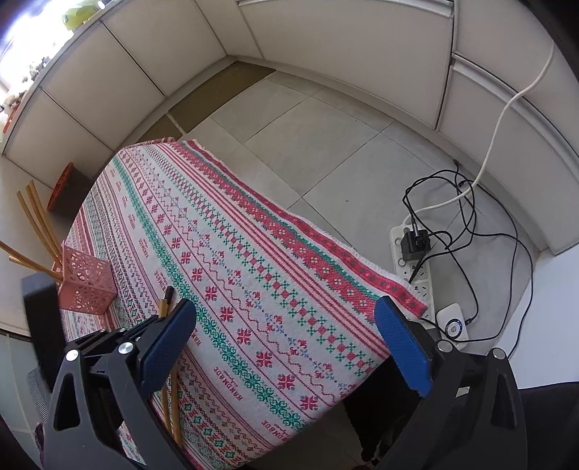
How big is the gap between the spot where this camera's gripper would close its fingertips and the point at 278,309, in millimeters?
64

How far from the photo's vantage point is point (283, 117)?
651mm

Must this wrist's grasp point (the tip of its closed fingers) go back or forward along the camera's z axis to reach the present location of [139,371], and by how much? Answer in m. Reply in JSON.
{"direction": "back", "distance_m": 0.074}

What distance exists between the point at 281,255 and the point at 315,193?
347mm

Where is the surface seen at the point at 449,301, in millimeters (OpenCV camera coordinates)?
(329, 126, 345)

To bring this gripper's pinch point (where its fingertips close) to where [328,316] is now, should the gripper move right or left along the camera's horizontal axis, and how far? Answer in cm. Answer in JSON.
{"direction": "right", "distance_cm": 3.3}

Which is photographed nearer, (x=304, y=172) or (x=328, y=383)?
(x=328, y=383)

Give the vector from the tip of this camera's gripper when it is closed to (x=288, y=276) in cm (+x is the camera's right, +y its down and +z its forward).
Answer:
(0.2, -0.3, 6.5)

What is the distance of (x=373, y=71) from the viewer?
0.396 metres

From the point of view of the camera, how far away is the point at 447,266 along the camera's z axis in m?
0.367

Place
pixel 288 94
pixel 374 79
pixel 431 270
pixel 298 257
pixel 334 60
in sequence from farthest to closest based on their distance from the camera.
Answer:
pixel 288 94, pixel 334 60, pixel 374 79, pixel 431 270, pixel 298 257

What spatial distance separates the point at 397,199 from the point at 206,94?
0.996m

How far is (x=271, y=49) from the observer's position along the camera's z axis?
0.608m

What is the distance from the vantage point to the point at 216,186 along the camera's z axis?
264 millimetres

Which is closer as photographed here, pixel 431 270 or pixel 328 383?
pixel 328 383

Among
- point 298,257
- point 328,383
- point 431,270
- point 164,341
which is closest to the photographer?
point 164,341

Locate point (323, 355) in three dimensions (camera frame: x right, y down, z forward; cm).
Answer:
(3.1, 9.6, 16.4)

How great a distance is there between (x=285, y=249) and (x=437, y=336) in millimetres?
361

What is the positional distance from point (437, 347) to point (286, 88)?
897 mm

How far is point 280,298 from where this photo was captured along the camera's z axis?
0.191m

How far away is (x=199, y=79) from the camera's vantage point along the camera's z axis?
0.923 metres

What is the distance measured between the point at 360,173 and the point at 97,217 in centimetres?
62.0

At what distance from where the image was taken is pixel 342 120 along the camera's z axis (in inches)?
22.81

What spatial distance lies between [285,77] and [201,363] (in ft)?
3.206

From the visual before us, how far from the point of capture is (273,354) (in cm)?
17.7

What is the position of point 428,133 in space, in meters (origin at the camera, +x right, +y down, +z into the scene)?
(0.376, -0.277, 0.451)

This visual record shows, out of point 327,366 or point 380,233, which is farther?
point 380,233
